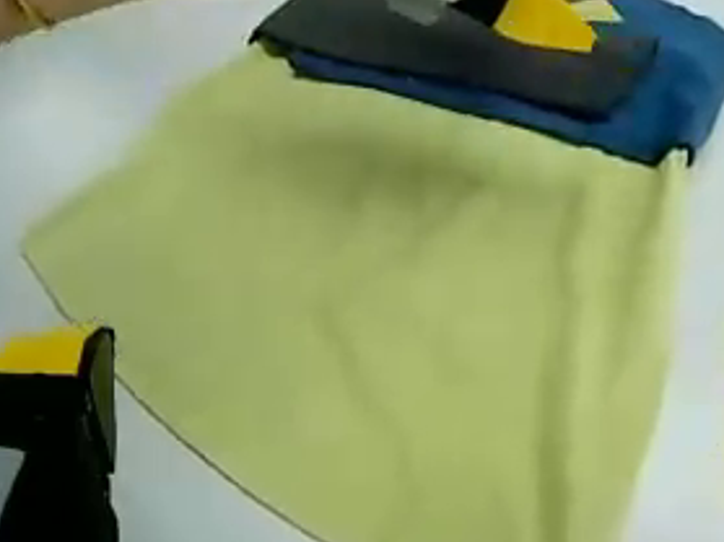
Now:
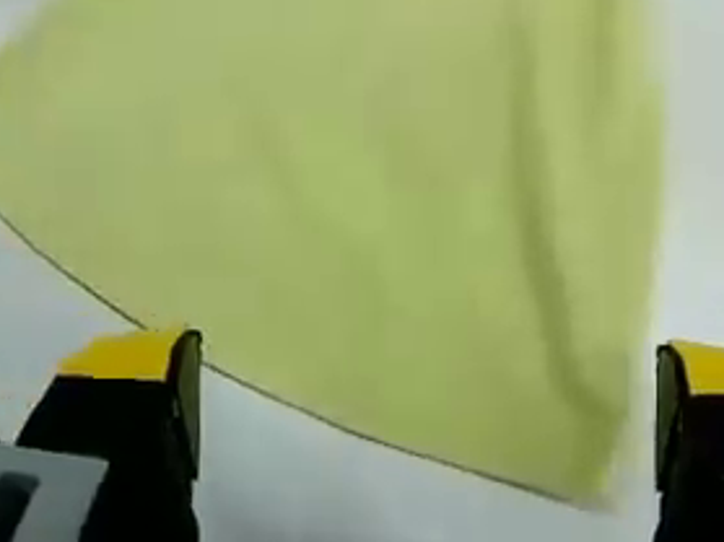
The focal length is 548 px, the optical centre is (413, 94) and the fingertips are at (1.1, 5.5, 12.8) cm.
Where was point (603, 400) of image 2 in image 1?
out of view
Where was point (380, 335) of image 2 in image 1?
[402, 502]
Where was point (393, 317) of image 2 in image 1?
[417, 492]
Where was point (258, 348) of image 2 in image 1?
[289, 484]
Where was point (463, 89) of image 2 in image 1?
[509, 326]
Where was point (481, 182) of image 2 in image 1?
[512, 403]
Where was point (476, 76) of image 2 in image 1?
[521, 317]
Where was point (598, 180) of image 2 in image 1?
[606, 415]
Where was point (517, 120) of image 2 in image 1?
[551, 355]
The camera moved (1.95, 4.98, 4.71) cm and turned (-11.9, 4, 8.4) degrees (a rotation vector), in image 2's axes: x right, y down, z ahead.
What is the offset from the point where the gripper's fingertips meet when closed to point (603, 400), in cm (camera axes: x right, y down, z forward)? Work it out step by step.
Same point in image 1: out of view, so can't triangulate
Depth by eye ≈ 12.1 cm
Right of the camera ≈ 5.0 cm
Down from the camera ≈ 8.0 cm
Offset = (right, down, depth) - fingertips = (5.0, 8.0, 12.1) - (1.1, 5.5, 12.8) = (3.9, 2.5, -0.7) cm
Would the fingertips close on that exact spot? no
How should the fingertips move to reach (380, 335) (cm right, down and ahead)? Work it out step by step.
Same point in image 1: (402, 502)
Lens distortion: too large to triangulate
Depth by eye ≈ 14.6 cm
Right of the camera ≈ -0.9 cm
Down from the camera ≈ 6.9 cm
Offset = (right, down, depth) - fingertips = (-0.9, 6.9, 14.6) - (1.1, 5.5, 12.8) = (-2.0, 1.4, 1.8) cm
Would the fingertips close on that exact spot? no
